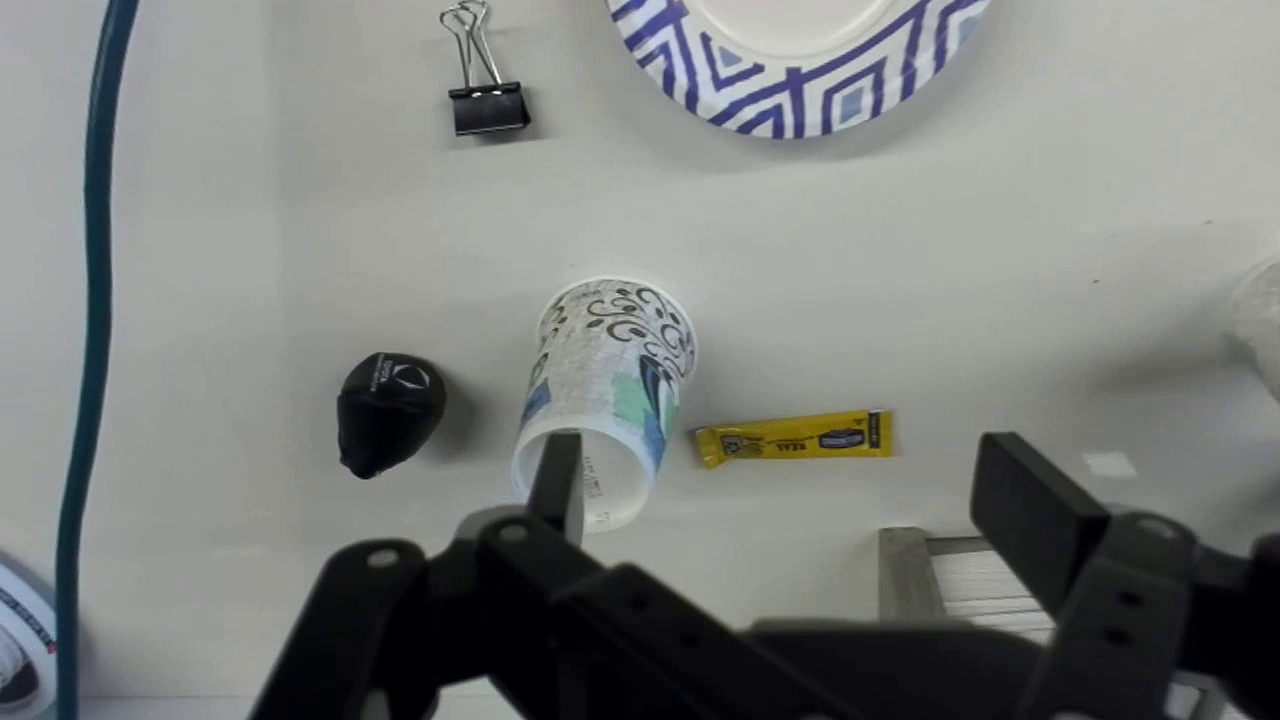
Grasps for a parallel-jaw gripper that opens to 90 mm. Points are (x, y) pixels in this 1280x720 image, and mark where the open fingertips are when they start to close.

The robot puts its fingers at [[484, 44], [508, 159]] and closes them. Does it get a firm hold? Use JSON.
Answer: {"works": true}

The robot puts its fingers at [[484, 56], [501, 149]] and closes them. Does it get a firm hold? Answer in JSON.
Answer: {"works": true}

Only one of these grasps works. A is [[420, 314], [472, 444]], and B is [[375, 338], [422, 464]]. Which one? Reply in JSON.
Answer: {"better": "B", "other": "slips"}

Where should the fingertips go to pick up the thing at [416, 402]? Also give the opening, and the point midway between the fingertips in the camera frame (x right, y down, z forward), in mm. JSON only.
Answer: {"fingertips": [[329, 368], [451, 439]], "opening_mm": 75, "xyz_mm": [-140, 22, 406]}

